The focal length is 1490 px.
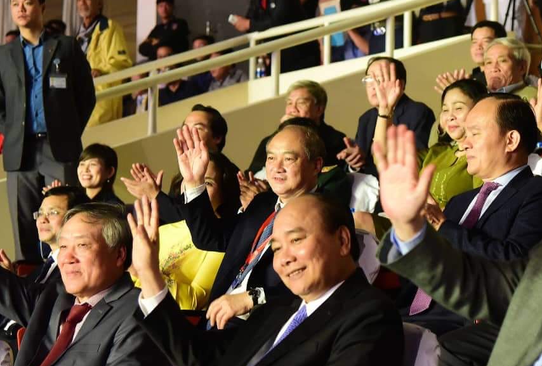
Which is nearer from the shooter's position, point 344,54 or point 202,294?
point 202,294

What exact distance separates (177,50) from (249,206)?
6.43 metres

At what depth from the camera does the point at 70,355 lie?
175 inches

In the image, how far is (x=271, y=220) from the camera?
16.8ft

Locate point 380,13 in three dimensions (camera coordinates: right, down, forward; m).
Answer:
(0.75, -1.16, 10.21)

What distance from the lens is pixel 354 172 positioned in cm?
639

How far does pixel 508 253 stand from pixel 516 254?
0.8 inches

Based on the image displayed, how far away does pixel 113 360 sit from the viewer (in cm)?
434

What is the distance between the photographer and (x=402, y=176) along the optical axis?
3168 millimetres

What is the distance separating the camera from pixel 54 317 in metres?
4.65

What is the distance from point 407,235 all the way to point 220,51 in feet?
27.8

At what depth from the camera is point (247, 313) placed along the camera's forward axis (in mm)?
4592

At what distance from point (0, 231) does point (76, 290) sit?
481 centimetres

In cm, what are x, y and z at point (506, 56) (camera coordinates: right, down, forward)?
(112, -60, 712)

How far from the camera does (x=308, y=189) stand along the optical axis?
5.21 m

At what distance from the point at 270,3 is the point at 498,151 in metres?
6.81

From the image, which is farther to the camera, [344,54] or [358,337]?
[344,54]

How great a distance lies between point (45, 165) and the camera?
7959mm

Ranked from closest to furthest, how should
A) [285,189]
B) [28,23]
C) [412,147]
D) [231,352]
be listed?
1. [412,147]
2. [231,352]
3. [285,189]
4. [28,23]

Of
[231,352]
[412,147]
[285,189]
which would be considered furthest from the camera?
[285,189]

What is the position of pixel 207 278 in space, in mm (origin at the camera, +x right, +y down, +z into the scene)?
(-239, 361, 5622)

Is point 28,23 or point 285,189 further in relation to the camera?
point 28,23

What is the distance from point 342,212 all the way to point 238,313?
0.78 metres
